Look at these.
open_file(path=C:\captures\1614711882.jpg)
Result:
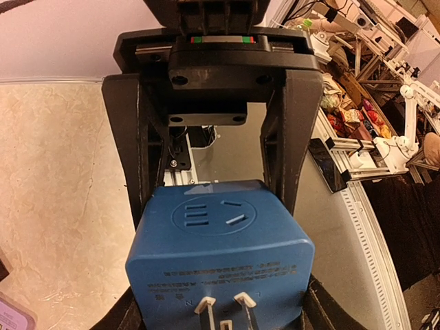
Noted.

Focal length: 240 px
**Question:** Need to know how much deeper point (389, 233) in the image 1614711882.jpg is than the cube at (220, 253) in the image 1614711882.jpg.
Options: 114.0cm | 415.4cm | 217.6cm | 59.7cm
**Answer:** 59.7cm

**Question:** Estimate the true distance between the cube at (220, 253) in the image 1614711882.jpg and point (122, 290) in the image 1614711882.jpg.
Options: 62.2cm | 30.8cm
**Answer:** 30.8cm

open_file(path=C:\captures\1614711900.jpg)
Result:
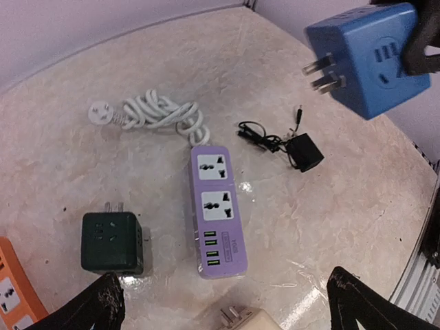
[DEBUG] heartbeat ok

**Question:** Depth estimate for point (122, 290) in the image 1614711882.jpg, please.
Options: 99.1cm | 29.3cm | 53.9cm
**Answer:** 29.3cm

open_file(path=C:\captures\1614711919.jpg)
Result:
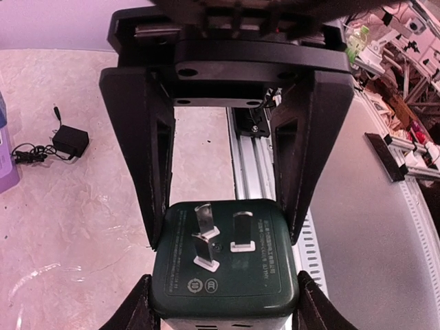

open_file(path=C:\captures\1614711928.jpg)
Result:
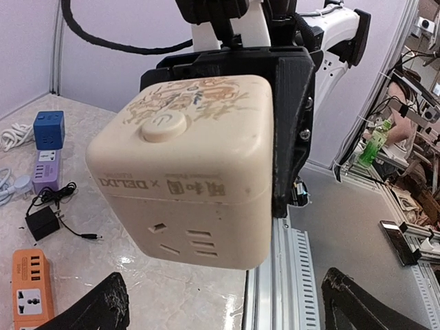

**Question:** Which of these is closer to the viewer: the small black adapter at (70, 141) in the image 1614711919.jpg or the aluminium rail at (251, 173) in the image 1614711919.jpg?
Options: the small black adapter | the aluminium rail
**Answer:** the small black adapter

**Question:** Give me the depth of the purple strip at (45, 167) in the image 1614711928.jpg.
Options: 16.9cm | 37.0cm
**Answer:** 37.0cm

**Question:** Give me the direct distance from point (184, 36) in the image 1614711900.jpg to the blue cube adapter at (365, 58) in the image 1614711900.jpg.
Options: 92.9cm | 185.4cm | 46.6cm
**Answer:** 46.6cm

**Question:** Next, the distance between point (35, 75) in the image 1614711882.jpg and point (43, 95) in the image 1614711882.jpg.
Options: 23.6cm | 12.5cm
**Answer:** 12.5cm

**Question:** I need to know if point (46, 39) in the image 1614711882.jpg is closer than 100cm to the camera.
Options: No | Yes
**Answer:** Yes

